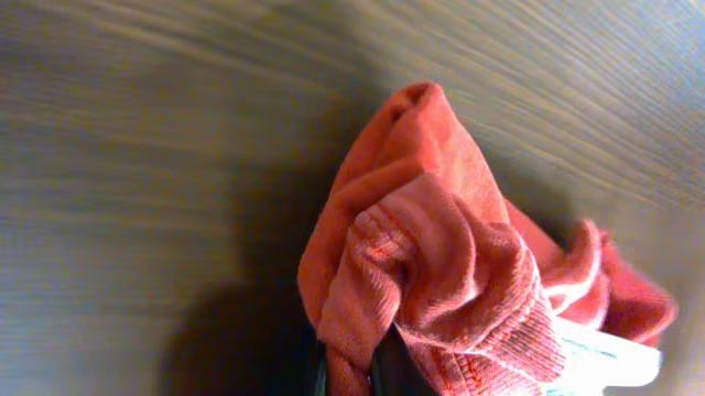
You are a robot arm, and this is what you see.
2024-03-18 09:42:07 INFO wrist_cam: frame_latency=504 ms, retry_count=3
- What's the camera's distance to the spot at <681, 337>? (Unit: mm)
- about 304 mm
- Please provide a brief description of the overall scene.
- A crumpled red piece of fabric with ribbed areas appears in the lower right part of the view, with a bright white piece beside it. Behind it is a blurred brownish surface with a streaked, wood-like look, and a dark shadow falls to the left of the fabric.
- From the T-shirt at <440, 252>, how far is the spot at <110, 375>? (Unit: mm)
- about 96 mm
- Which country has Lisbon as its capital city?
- Lisbon is the capital city of Portugal.
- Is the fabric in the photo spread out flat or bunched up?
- Bunched up
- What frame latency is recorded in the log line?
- 504 ms
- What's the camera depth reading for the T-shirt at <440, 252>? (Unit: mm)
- about 74 mm
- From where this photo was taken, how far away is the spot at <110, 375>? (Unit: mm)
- about 97 mm
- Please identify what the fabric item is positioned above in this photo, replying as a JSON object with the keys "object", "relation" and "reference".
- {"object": "red fabric item", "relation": "above", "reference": "brownish surface with a streaked, wood-like appearance"}
